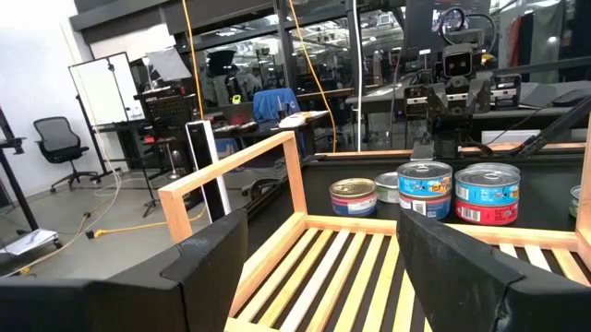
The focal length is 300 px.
1. Quick one: depth of pixel (283, 206) in metres? Answer in JSON.
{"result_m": 0.62}
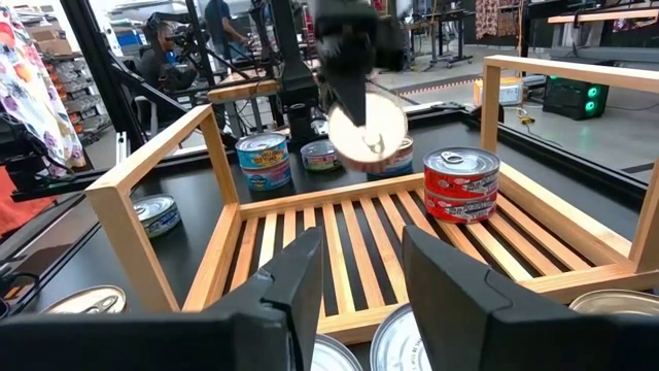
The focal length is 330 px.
2. Quick one: depth of pixel (523, 102) in metres? Answer in JSON.
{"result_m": 3.54}
